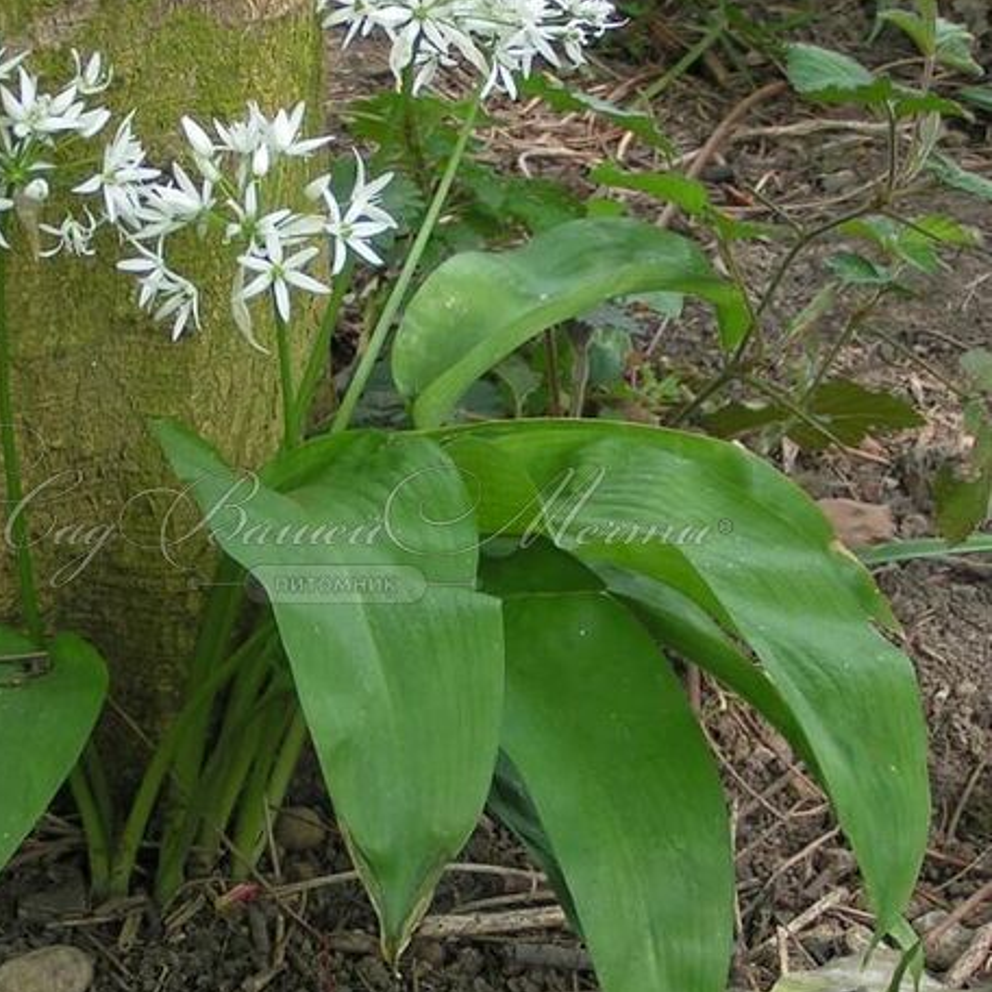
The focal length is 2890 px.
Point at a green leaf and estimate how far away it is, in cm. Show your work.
Position in the image: (373, 640)
Opposite edges: (316, 444), (416, 923)
Size in pixels = sqrt((416 - 316)**2 + (923 - 444)**2) = 489 px
Physical size ~ 9.8 cm
Distance = focal length * physical size / size in pixels = 2890 * 9.8 / 489 = 57.9 cm
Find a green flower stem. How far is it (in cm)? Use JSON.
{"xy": [25, 568], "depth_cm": 64.2}
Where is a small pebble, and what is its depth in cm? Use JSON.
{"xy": [40, 986], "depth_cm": 68.3}
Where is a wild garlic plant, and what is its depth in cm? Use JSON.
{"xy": [364, 558], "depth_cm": 59.1}
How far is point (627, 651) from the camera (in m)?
0.621
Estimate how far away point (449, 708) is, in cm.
57.5
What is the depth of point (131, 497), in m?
0.686
